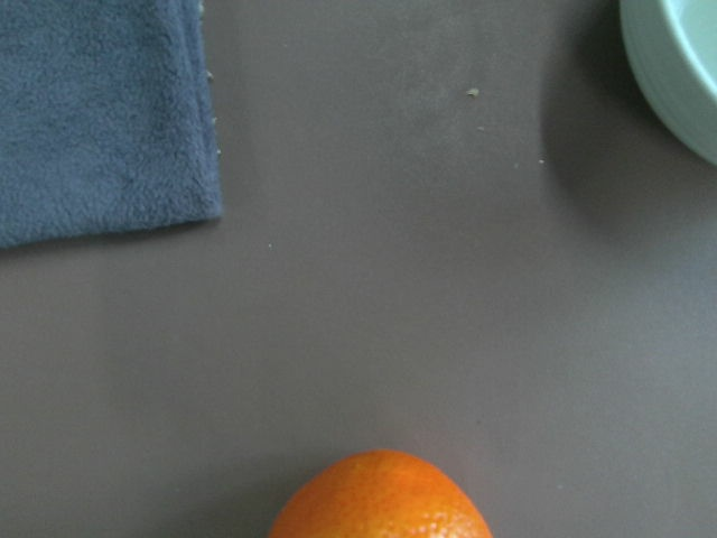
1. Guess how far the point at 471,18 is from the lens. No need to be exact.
191 millimetres
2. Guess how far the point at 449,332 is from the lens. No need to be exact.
184 millimetres
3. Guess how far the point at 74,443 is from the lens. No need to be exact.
180 millimetres
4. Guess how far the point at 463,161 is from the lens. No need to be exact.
188 millimetres
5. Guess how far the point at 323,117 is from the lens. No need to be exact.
189 millimetres
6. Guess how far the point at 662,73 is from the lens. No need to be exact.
145 millimetres
